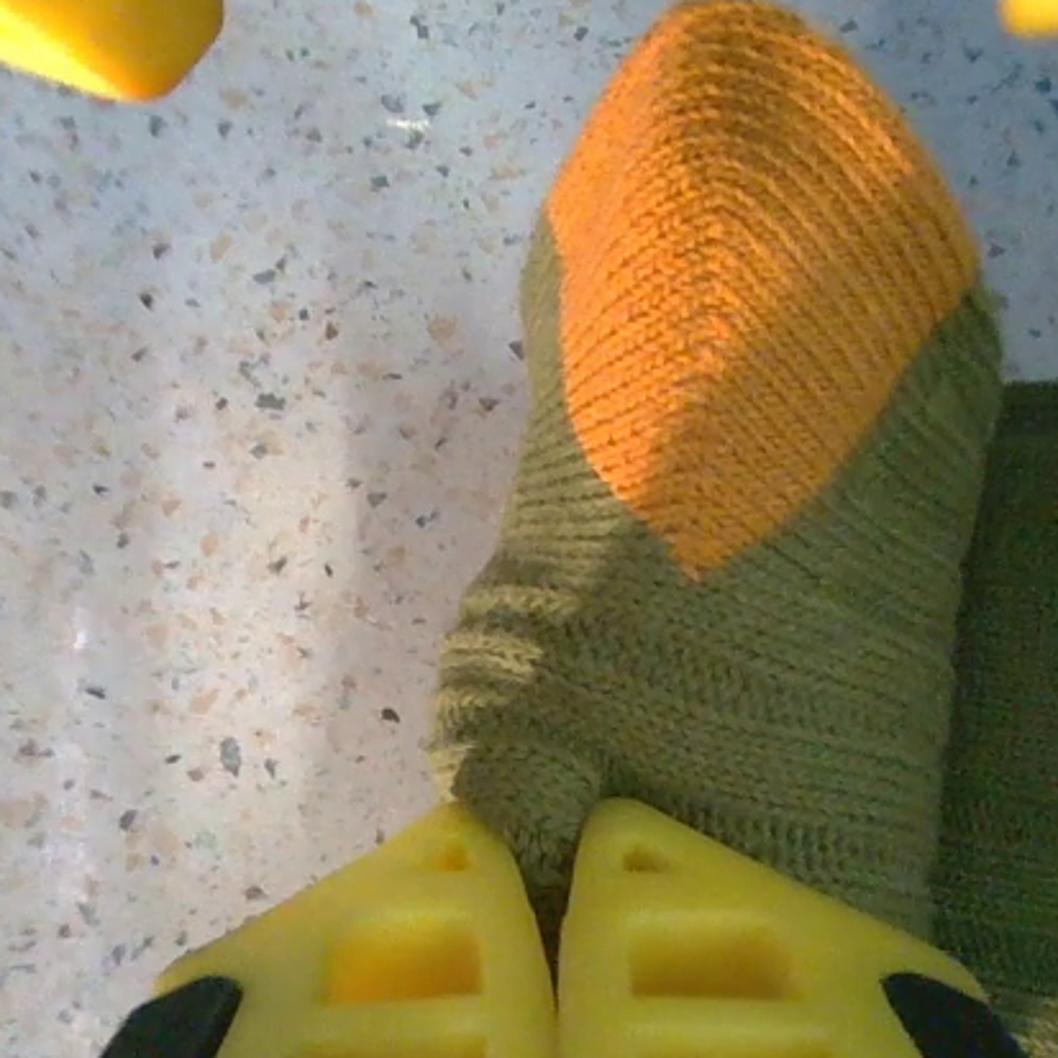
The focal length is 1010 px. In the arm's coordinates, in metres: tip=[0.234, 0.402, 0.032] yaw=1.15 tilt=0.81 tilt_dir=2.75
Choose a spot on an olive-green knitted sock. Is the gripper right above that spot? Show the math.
Olive-green knitted sock: pixel (708, 626)
Where the gripper would land: (565, 866)
Gap right in the image ≈ 0.014 m
Gap up in the image ≈ 0.022 m
Image right, in the arm's axes = (cos(yaw), sin(yaw)) = (cos(1.15), sin(1.15)) = (0.408, 0.913)
Image up, in the arm's axes = (-sin(yaw), cos(yaw)) = (-0.913, 0.408)
Move = gap right * image right + gap up * image up = 0.014 * (0.408, 0.913) + 0.022 * (-0.913, 0.408) = (-0.014, 0.022) m
Target = tip + move = (0.234, 0.402) + (-0.014, 0.022) = (0.220, 0.424) m
Distance to move = sqrt((-0.014)^2 + 0.022^2) = 0.026 m
Lined up (within 0.02 m)? 0.026 >= 0.02, so no
